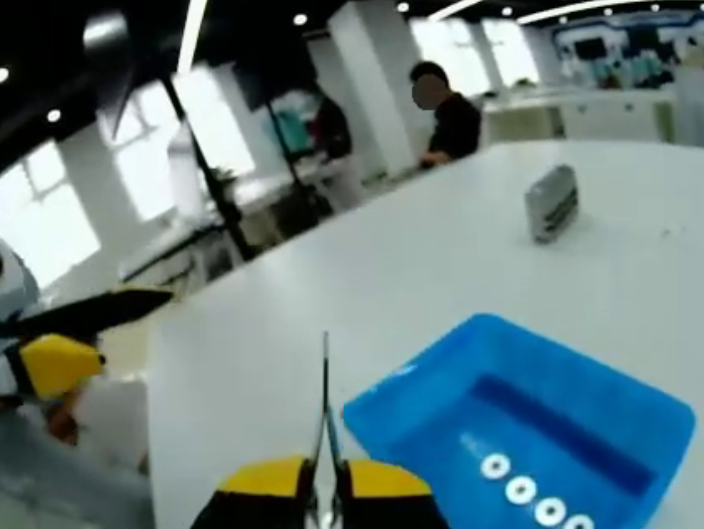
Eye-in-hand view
The blue container at (524, 443) appears at a camera distance of 18 cm.
The real-world distance between the point at (372, 152) and the blue container at (524, 443) is approximately 463 cm.
The camera sees the point at (434, 42) at a depth of 447 cm.
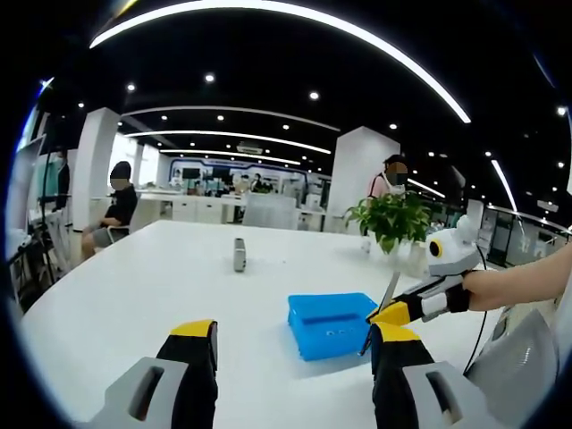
The point at (320, 184) appears at a camera distance of 483 cm.
The real-world distance between the potted plant at (393, 223) and the point at (320, 184) is approximately 437 cm.
The camera sees the potted plant at (393, 223) at a depth of 65 cm.
